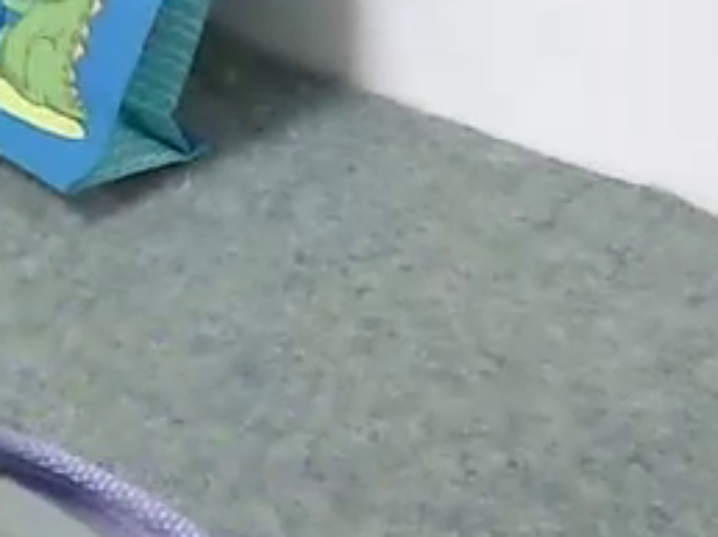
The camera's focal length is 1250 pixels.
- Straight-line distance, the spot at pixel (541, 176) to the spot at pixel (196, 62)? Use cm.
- 19.9 centimetres
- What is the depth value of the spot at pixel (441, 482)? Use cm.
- 43.2 centimetres
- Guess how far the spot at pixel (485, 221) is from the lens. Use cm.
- 54.8 centimetres
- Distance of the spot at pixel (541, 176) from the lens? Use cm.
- 57.1 centimetres
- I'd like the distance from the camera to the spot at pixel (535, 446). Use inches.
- 17.5 inches
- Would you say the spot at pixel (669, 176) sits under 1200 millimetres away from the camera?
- yep
